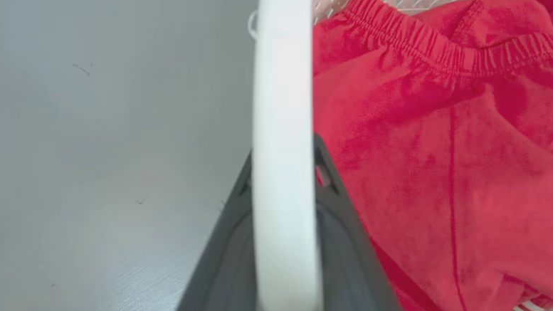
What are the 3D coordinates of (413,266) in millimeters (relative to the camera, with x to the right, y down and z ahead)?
(52, 42, 135)

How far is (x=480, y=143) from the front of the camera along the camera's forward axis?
5.53 inches

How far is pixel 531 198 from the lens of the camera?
0.128m

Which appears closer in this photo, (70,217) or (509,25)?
(509,25)

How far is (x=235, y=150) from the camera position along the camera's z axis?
1.182ft

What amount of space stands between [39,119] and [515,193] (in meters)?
0.373

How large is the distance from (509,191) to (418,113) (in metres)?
0.049

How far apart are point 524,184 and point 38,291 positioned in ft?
1.298

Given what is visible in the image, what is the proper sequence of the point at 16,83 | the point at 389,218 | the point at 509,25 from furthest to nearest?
the point at 16,83 → the point at 509,25 → the point at 389,218

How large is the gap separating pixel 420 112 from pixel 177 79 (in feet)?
0.843

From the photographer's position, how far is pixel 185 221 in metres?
0.355

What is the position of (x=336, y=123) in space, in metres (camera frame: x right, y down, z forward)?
(0.027, -0.015, 0.155)

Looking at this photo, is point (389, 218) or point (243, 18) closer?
point (389, 218)

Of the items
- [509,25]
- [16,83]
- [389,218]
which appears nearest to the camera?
[389,218]

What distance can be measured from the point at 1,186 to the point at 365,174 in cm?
34.1

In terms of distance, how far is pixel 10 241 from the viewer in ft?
1.060

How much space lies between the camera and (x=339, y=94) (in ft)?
0.509

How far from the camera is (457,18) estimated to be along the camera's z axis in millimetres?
175

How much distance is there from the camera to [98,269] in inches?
13.43

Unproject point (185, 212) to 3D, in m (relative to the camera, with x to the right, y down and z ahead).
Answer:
(-0.092, 0.057, 0.354)

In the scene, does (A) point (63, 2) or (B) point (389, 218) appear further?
(A) point (63, 2)

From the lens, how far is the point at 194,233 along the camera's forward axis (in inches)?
14.05

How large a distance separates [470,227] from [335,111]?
0.070 m
